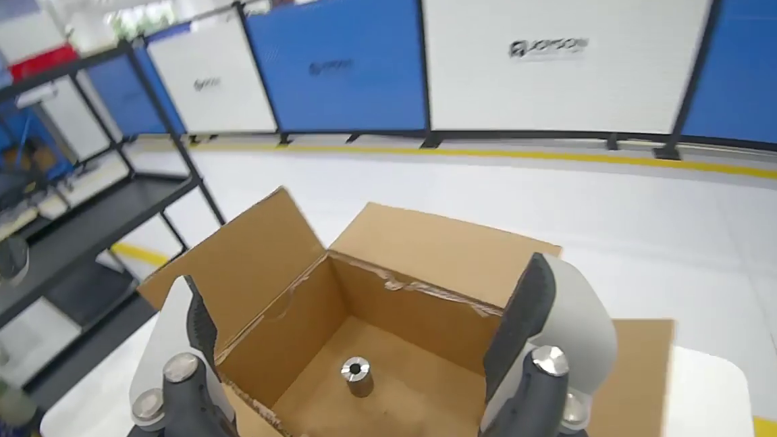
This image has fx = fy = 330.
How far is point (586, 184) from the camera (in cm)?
177.7
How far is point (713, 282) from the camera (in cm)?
118.3
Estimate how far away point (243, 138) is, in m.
3.276
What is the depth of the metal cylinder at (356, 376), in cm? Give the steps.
True size ~ 5.9 cm
Edge pixels: (352, 357), (362, 397)
Size in pixels = sqrt((362 - 352)**2 + (397 - 357)**2) = 41 px
Distance from the camera = focal length * true size / size in pixels = 330 * 5.9 / 41 = 47.5 cm
